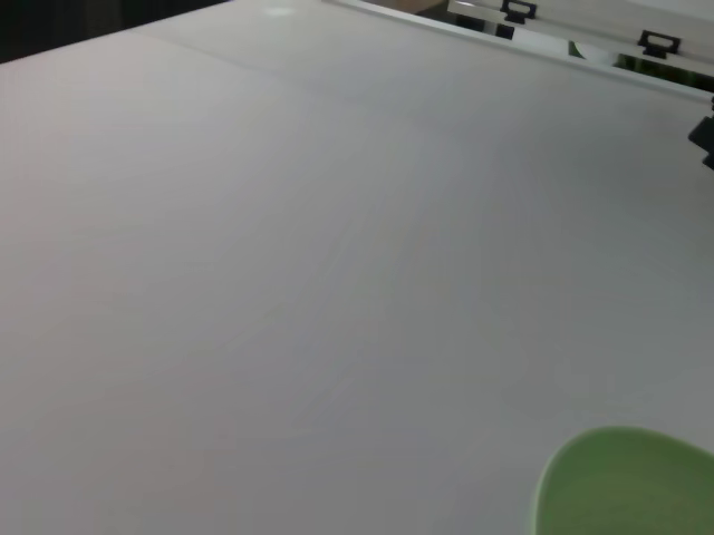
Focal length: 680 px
The surface at (105, 198) and the surface at (505, 65): which of them is farther from the lens? The surface at (505, 65), it's more distant.
For my depth test, please say which of the surface at (518, 95) and the surface at (61, 182) is the farther object. I think the surface at (518, 95).
how far apart the surface at (268, 148) and the surface at (449, 360) Roughly 27.1 centimetres.
Say the depth of the surface at (268, 148). Close to 58.3 centimetres.
